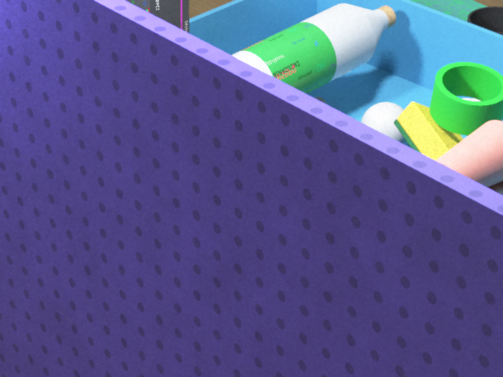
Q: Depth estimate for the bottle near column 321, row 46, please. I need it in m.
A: 2.30 metres
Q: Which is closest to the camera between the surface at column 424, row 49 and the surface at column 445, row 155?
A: the surface at column 445, row 155
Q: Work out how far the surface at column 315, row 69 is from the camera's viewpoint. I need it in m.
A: 2.29 metres
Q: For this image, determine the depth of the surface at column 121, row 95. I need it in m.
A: 1.53 metres
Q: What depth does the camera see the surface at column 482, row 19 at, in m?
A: 2.56 metres
